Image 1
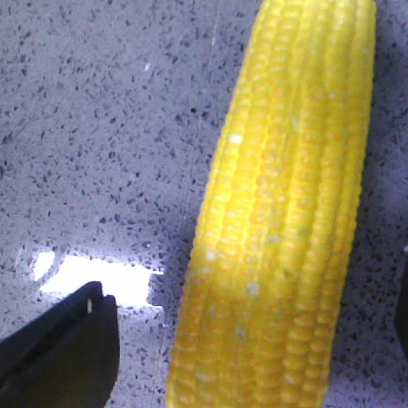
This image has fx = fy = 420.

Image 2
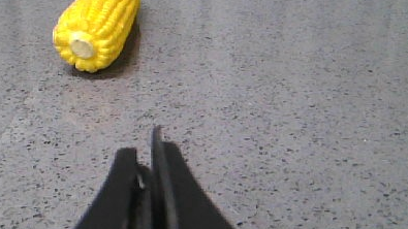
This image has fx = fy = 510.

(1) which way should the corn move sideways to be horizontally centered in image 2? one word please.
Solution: right
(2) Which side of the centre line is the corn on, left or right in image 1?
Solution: right
